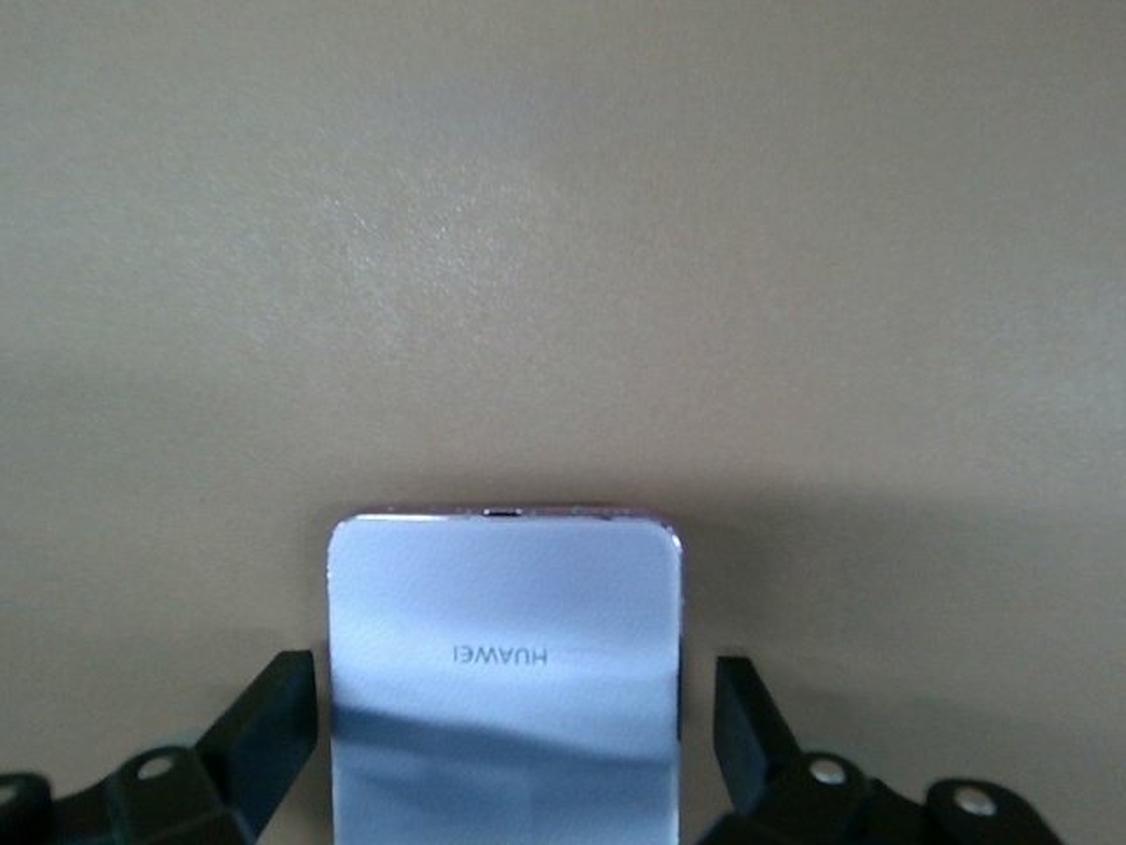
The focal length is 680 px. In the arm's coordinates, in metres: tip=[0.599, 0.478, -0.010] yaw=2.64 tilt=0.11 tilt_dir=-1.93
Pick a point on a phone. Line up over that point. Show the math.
Phone: at (505, 638)
Going straight down, the gripper lands at: (522, 673)
Gap right in the image ≈ -0.001 m
Gap up in the image ≈ 0.015 m
Image right, in the arm's axes = (cos(yaw), sin(yaw)) = (cos(2.64), sin(2.64)) = (-0.877, 0.481)
Image up, in the arm's axes = (-sin(yaw), cos(yaw)) = (-0.481, -0.877)
Move = gap right · image right + gap up · image up = -0.001 · (-0.877, 0.481) + 0.015 · (-0.481, -0.877) = (-0.006, -0.014) m
New position = tip + move = (0.599, 0.478) + (-0.006, -0.014) = (0.593, 0.464) m
Distance to move = √((-0.006)² + (-0.014)²) = 0.015 m
Lined up to begin with (within 0.02 m)? 0.015 < 0.02, so yes
